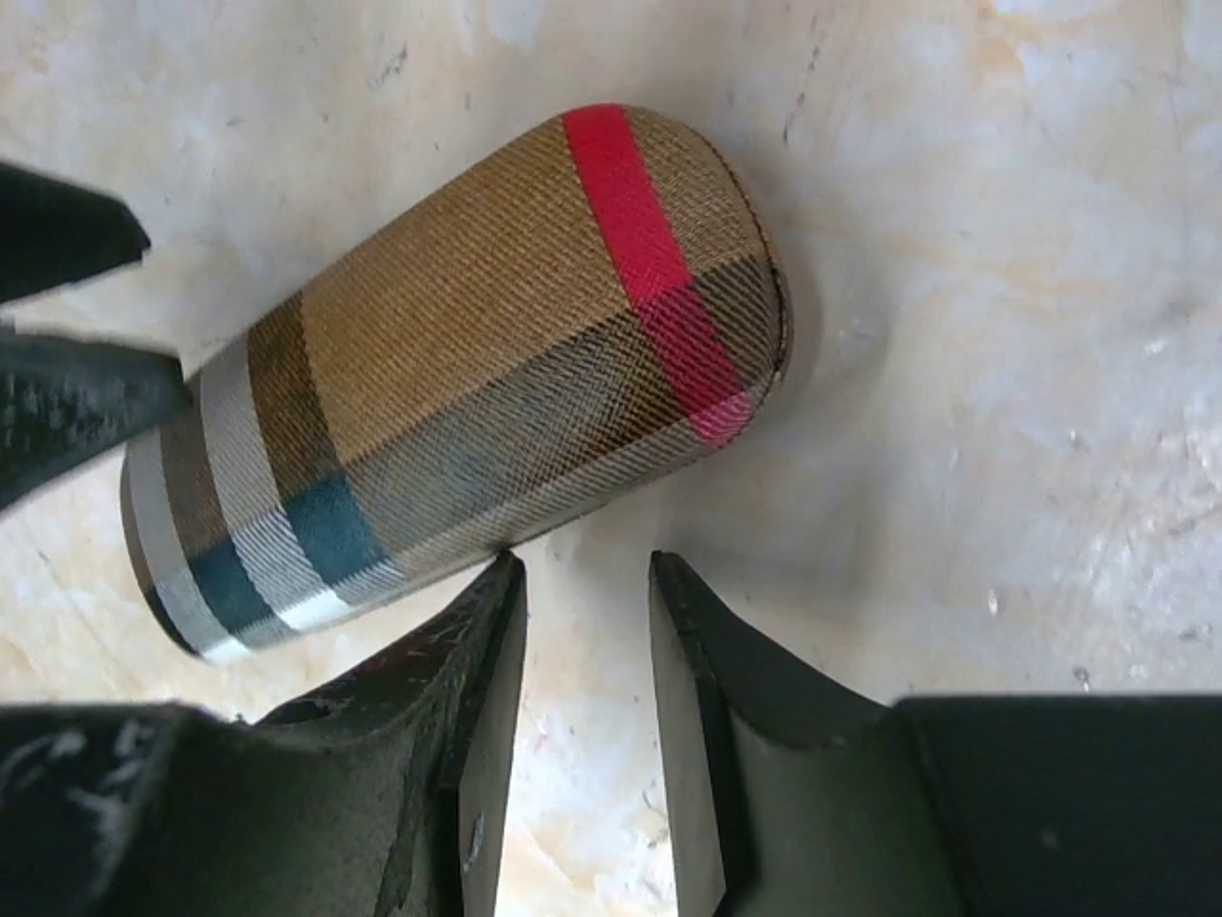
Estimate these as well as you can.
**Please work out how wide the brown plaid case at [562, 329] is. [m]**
About 0.057m

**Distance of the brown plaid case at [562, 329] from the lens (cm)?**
About 11.2cm

